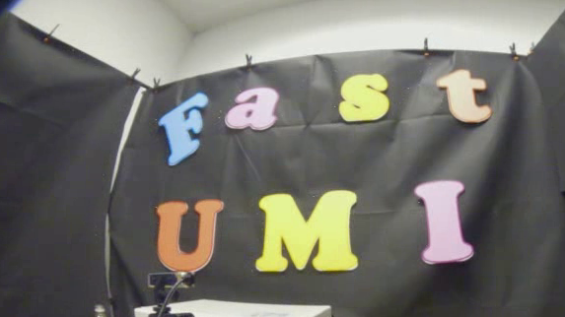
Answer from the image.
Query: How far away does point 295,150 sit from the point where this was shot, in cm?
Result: 114.5cm.
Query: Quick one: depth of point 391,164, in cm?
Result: 100.2cm.
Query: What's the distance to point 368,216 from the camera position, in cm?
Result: 96.1cm.
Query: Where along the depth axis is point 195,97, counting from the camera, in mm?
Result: 1388mm.
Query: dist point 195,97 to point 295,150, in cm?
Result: 59.0cm.
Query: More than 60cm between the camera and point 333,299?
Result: Yes.
